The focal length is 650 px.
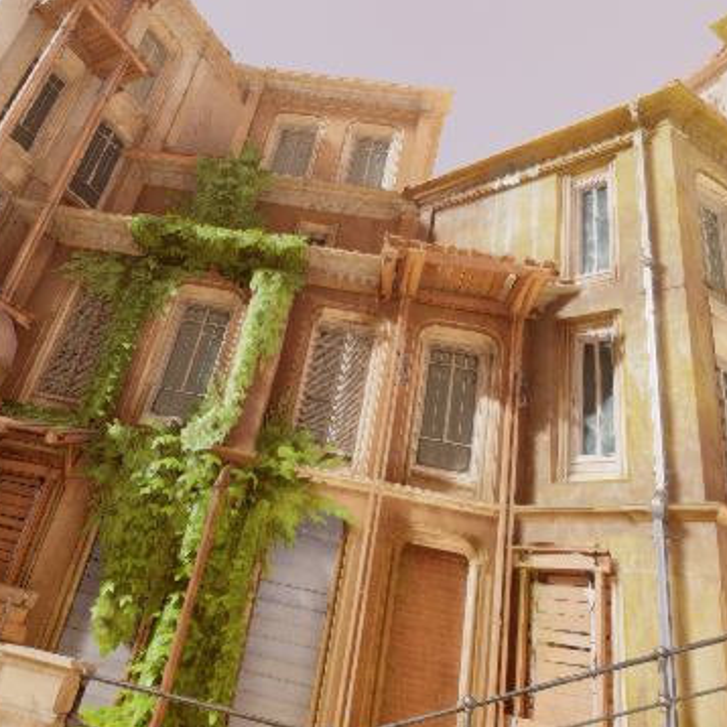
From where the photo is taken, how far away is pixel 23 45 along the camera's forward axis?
14185 mm

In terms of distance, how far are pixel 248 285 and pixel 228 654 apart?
6934 millimetres

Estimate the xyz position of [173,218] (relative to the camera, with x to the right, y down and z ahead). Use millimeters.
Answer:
(-4068, -3111, 13263)

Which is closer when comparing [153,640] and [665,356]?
[153,640]

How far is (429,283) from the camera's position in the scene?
1314cm

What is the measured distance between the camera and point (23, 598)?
10.3m

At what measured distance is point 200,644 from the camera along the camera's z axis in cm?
1014

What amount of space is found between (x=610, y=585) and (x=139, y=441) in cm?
794

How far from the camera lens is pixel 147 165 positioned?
1728 cm

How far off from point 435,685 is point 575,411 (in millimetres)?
5229

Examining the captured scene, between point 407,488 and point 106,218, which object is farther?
point 106,218

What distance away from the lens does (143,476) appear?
1117cm

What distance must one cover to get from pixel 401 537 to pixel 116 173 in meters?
12.3

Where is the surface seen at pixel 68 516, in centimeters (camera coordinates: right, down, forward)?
(-519, 265, 1104)

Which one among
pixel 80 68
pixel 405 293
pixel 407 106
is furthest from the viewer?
pixel 407 106

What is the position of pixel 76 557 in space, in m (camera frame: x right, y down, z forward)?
(-4.94, 3.28, 10.86)

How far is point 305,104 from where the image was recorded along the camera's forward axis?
18943 mm

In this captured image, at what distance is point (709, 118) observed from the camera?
13.7 meters

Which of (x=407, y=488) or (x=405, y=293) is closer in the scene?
(x=407, y=488)

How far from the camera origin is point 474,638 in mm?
10926

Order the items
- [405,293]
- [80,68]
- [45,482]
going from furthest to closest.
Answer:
[80,68], [405,293], [45,482]

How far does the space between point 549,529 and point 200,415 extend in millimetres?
6324

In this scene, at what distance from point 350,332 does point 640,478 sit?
5646mm
